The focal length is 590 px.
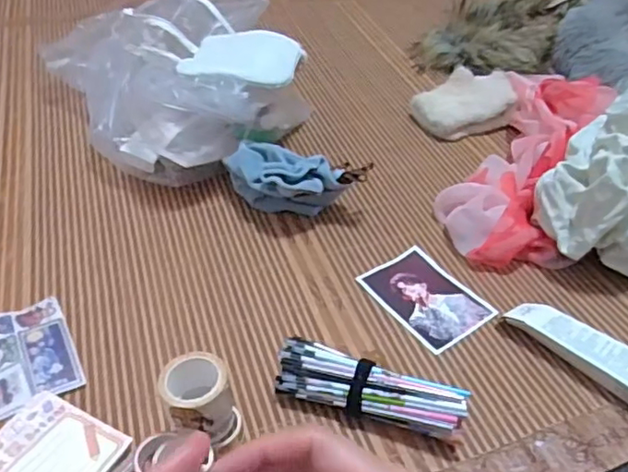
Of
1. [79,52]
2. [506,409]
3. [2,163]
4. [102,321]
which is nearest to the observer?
[506,409]

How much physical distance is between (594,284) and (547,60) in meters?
0.482

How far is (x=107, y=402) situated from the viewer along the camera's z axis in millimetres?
438

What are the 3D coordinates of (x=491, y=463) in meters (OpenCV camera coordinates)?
(0.122, 0.155, 0.389)

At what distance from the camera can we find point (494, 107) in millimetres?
723

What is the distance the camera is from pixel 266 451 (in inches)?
9.62

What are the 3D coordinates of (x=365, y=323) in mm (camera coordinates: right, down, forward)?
(44, 74, 490)

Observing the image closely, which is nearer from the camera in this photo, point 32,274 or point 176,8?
point 32,274

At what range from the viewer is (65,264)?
0.550 meters

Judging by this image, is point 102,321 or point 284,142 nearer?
point 102,321

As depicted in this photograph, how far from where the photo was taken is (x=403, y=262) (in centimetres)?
54.6

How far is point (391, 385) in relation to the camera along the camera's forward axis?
1.320 ft

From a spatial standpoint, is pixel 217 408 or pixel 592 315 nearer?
pixel 217 408

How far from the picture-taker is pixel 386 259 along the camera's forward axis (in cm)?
55.4

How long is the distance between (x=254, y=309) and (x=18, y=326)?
18.6cm

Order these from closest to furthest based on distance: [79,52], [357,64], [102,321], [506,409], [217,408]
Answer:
[217,408] < [506,409] < [102,321] < [79,52] < [357,64]

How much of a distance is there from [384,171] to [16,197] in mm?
383

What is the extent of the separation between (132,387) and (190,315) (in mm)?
80

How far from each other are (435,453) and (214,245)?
11.42 inches

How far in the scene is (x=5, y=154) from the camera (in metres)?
0.680

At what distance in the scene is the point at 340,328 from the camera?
0.486 meters

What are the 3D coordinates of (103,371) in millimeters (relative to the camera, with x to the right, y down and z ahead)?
(-158, 103, 456)

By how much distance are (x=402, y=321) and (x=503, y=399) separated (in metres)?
0.105
